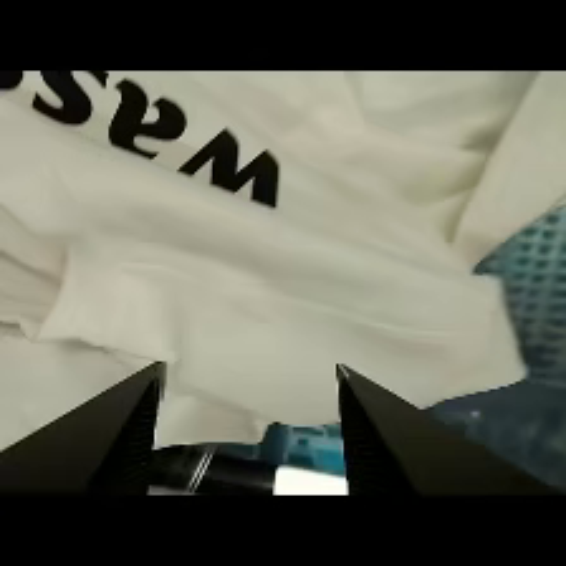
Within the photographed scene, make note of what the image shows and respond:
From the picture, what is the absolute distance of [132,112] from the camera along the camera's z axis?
0.336m

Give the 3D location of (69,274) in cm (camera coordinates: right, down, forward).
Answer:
(-9.8, -2.2, 32.2)

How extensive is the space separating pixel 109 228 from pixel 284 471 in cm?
17.6

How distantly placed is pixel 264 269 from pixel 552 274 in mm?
151

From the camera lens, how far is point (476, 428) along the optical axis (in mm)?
328

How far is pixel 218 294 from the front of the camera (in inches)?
12.70

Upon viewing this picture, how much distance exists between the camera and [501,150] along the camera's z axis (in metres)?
0.295

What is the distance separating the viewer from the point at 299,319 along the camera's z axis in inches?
12.56

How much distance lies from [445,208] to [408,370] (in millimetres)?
90

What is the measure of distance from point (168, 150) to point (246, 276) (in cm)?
8.8

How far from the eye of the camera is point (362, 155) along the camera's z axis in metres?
0.314

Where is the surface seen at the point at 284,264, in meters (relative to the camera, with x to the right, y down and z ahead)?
(0.021, -0.027, 0.316)

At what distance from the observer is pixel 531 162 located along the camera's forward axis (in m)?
0.293

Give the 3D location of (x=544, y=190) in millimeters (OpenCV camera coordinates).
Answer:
(151, -62, 294)

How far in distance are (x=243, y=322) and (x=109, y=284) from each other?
0.252ft

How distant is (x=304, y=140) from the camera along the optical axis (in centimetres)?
32.0

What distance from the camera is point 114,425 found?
116 millimetres

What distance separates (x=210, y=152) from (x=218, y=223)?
0.157 feet
